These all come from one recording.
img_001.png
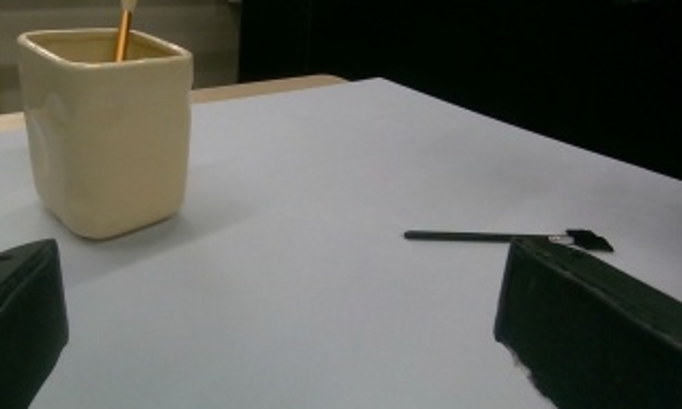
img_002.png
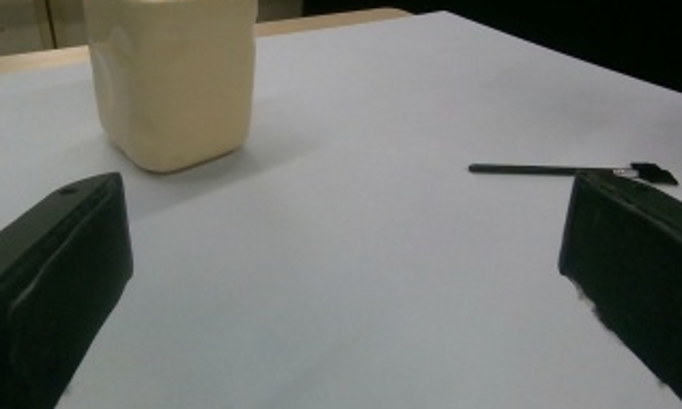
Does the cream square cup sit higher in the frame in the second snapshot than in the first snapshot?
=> yes
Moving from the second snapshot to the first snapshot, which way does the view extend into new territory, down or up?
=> up
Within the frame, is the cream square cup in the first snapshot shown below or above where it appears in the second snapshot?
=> below
